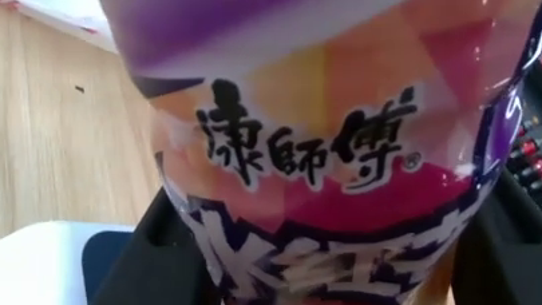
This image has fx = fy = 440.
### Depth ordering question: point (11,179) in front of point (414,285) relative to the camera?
no

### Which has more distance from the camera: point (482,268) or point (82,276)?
point (82,276)

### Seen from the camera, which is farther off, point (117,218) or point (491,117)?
point (117,218)

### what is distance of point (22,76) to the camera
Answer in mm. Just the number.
242

